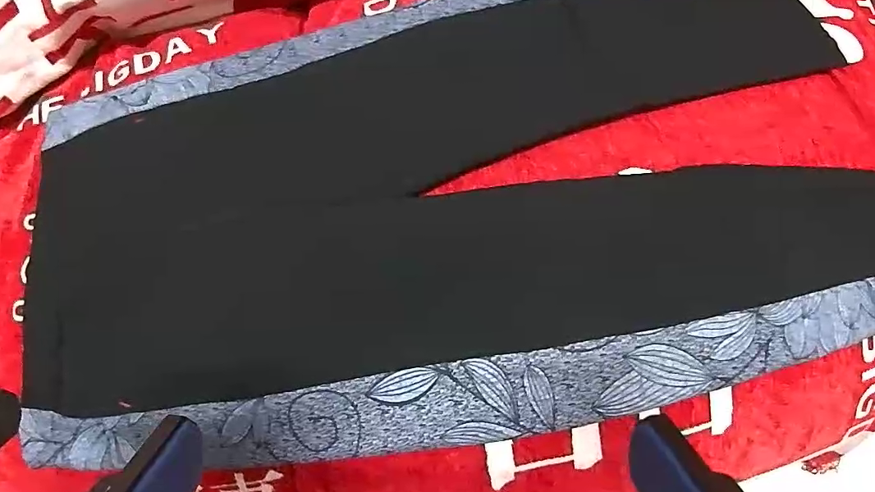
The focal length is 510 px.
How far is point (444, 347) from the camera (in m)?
0.32
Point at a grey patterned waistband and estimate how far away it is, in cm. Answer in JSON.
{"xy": [506, 396], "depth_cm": 31.2}
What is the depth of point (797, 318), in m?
0.29
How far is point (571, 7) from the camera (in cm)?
38.1
